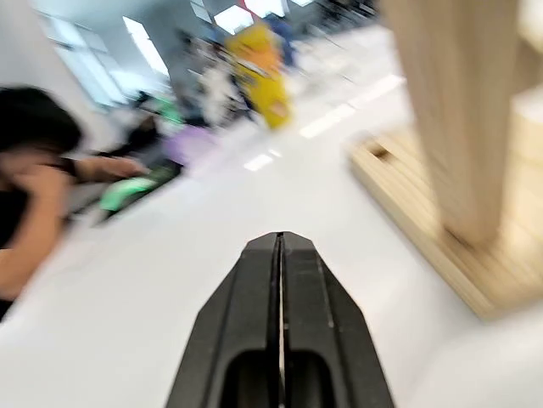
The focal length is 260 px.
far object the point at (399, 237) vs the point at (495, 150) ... the point at (399, 237)
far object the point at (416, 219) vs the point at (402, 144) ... the point at (402, 144)
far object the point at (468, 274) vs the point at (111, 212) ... the point at (111, 212)
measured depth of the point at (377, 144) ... 283 millimeters
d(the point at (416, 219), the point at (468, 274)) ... 52 millimeters
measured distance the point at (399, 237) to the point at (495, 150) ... 101 millimeters
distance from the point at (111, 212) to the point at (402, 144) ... 663 millimeters
